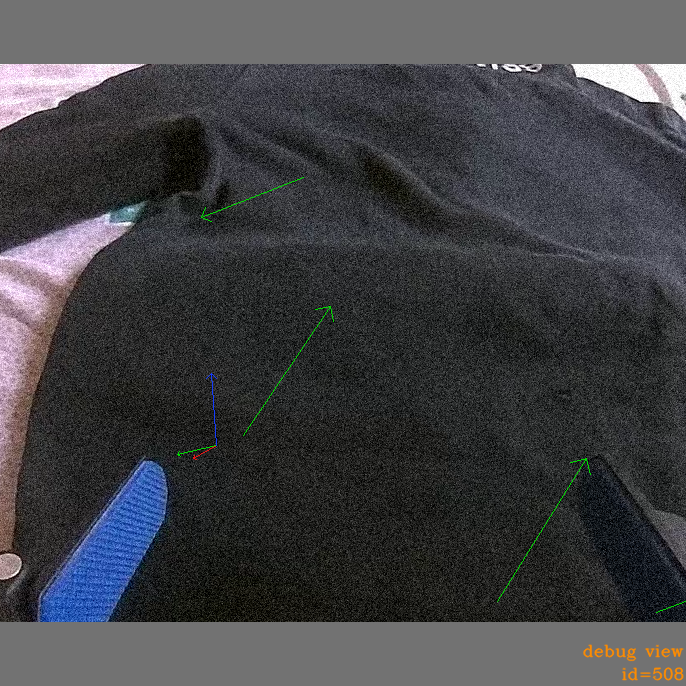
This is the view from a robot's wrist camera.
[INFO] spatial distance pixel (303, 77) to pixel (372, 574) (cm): 29.3
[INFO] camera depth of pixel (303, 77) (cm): 30.2
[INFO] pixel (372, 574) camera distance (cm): 14.4
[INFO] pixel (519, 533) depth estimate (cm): 15.2
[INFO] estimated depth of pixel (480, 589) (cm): 14.2
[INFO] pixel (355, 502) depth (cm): 15.6
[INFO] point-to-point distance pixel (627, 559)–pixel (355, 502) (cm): 9.1
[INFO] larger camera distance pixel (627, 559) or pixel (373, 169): pixel (373, 169)
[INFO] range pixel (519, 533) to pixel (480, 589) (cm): 2.3
